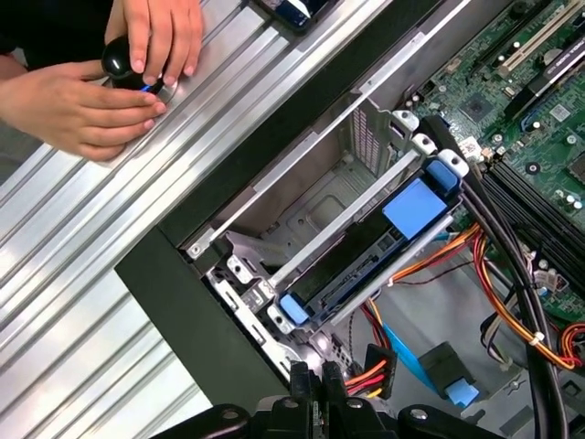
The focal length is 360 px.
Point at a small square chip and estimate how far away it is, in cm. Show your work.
Location: (476, 107)
Edge pixels: (468, 116), (485, 99)
Size in pixels = √((485 - 468)² + (116 - 99)²) = 24 px
Physical size ≈ 2.2 cm
Distance = focal length × physical size / size in pixels = 360 × 2.2 / 24 = 33.0 cm
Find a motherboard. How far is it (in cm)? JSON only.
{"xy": [510, 82], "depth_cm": 31.8}
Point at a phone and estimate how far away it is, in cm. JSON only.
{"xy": [299, 14], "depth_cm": 37.1}
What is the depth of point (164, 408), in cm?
36.3
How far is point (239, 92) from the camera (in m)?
0.39
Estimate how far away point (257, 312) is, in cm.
20.1
